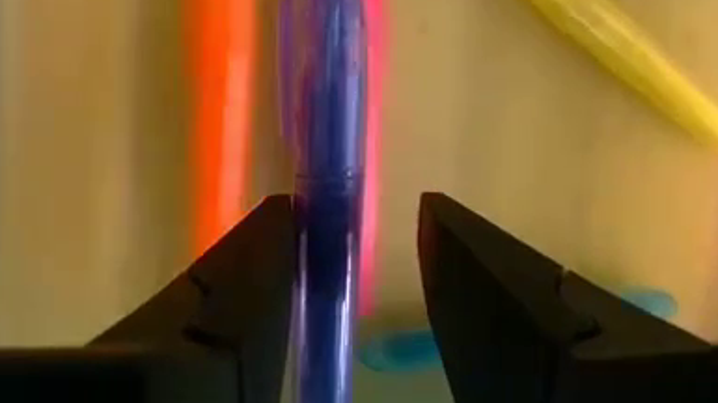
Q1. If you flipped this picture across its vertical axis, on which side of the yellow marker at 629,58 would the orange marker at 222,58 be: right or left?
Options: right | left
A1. right

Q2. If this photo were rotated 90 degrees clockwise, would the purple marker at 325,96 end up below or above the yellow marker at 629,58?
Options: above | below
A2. above

